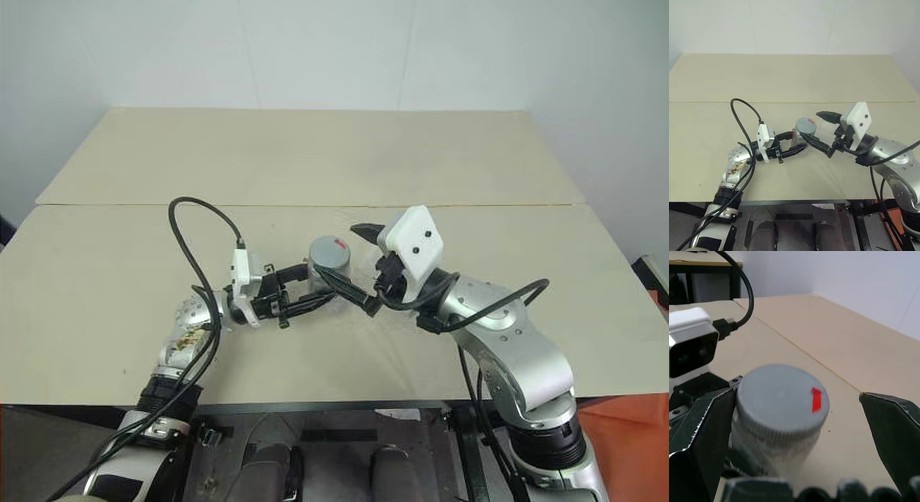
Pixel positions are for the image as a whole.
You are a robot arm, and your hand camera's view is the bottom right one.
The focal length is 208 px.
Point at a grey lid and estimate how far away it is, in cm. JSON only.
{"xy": [781, 399], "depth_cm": 9.8}
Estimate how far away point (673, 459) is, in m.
0.056
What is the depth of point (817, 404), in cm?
10.1
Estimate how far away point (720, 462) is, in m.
0.075
